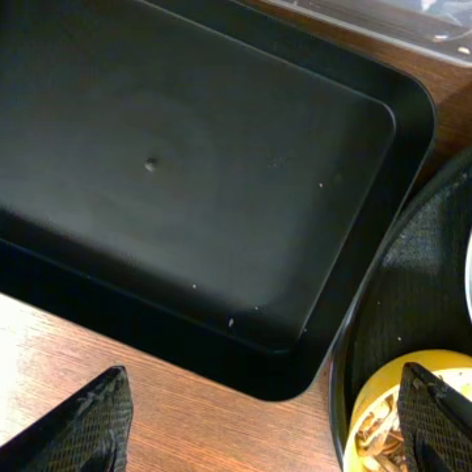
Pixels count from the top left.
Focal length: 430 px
Question: What side-to-side motion aligns the claw with the black tray at (143, 157)? Measure in cm.
Answer: left 7.4 cm

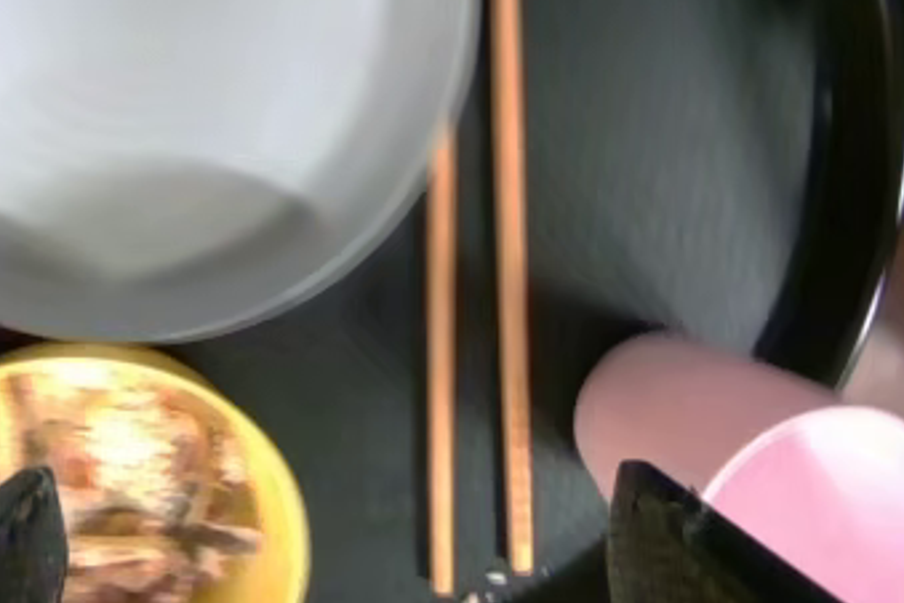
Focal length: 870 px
Question: What side-to-side motion aligns the claw with the black tray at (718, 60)? Measure in cm.
Answer: right 12.1 cm

